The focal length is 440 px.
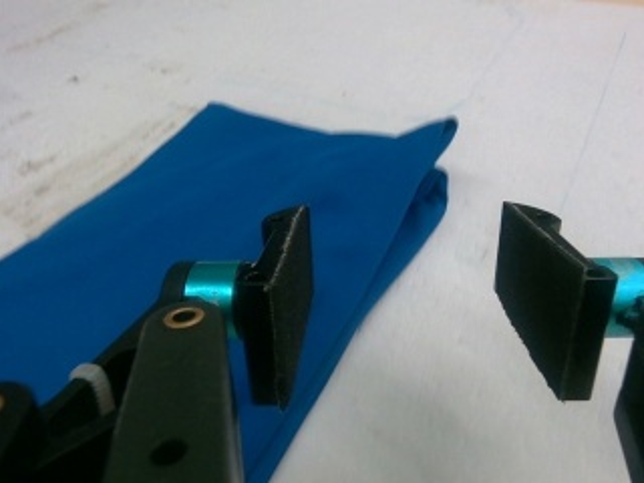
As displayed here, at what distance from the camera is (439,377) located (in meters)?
0.147

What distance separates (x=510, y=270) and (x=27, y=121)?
1.147 ft

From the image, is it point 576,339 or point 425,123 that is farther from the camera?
point 425,123

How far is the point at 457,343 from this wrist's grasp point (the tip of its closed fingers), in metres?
0.061

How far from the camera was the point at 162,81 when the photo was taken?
0.337 m

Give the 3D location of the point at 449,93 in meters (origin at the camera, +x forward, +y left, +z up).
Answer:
(0.265, -0.080, 0.092)

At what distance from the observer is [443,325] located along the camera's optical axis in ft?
0.528

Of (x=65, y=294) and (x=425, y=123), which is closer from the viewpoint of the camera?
(x=65, y=294)

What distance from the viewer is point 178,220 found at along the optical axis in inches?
8.67

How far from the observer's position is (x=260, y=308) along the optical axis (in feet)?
0.262

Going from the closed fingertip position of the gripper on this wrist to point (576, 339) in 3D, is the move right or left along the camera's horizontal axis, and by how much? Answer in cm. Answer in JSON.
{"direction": "right", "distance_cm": 2.7}

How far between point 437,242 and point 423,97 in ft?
0.394

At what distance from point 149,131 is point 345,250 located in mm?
176

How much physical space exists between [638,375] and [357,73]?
10.71 inches

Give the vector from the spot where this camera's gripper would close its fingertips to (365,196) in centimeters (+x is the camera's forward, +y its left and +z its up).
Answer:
(8.4, -0.1, 2.7)

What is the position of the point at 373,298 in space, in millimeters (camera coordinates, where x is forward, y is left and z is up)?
(172, -21, -23)

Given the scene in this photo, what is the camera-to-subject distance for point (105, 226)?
0.225 metres

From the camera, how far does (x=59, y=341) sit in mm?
183

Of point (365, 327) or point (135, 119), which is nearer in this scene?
point (365, 327)

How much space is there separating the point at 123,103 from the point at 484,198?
0.260 m

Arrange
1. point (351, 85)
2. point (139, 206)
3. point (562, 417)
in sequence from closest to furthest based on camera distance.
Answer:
point (562, 417), point (139, 206), point (351, 85)

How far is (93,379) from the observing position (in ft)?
0.236

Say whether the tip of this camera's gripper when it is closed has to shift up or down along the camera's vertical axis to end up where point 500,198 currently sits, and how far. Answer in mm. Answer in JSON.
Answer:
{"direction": "up", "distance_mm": 27}

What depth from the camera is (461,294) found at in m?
0.168

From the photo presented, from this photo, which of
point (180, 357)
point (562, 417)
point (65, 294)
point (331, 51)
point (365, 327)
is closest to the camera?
point (180, 357)

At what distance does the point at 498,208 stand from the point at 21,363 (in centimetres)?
20.7

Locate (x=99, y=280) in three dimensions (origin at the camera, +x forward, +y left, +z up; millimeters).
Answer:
(201, 97, -17)
